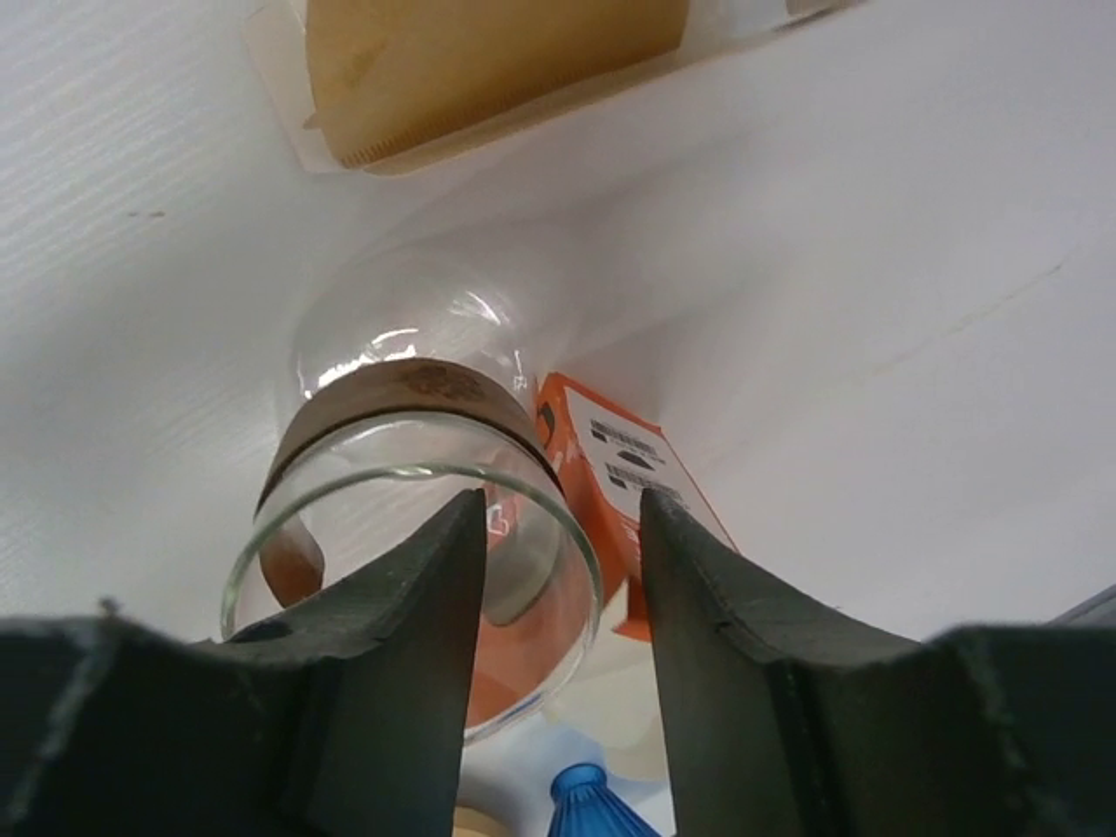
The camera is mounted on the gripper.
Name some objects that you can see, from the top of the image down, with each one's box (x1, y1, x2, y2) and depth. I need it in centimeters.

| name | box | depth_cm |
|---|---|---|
| clear drinking glass | [221, 248, 602, 741] | 15.5 |
| orange box | [537, 373, 732, 642] | 21.0 |

